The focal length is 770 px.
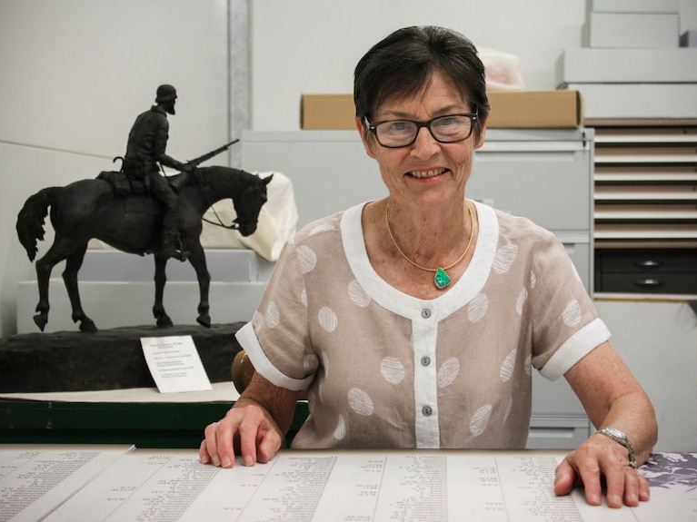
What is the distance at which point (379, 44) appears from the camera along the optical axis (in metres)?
1.17

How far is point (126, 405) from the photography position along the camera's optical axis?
5.28 feet

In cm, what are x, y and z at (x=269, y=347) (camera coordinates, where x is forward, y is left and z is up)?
(123, 13, -14)

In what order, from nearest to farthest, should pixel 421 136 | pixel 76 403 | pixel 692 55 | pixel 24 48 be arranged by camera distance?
1. pixel 421 136
2. pixel 76 403
3. pixel 24 48
4. pixel 692 55

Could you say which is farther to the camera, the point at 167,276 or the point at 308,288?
the point at 167,276

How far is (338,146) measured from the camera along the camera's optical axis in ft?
9.41

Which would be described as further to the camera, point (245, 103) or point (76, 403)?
point (245, 103)

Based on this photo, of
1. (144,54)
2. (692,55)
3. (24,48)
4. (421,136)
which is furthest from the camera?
(692,55)

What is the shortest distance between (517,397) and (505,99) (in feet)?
5.84

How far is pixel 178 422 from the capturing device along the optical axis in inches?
63.9

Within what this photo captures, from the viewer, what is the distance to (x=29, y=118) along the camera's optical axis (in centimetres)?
206

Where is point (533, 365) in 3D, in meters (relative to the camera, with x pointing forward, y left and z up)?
(1.25, -0.30, -0.17)

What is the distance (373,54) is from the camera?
1.17 m

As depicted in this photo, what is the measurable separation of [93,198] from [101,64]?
751 millimetres

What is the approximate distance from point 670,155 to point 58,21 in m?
2.63

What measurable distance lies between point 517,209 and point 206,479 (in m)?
2.08

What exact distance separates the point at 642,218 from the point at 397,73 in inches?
104

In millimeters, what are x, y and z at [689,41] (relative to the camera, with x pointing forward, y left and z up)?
(3510, -1559, 1007)

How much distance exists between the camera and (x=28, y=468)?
1.00 metres

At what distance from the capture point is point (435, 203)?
118cm

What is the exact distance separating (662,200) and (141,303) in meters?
2.44

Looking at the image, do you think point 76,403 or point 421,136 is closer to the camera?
point 421,136

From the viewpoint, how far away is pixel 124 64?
2.47 m
